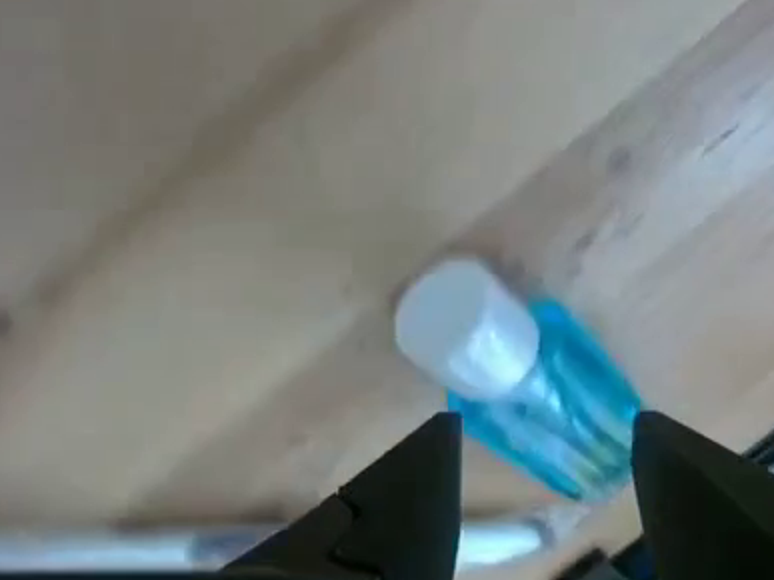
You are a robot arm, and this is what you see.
The white cap at pixel 465,323 sits 30 millimeters from the gripper's fingertips.
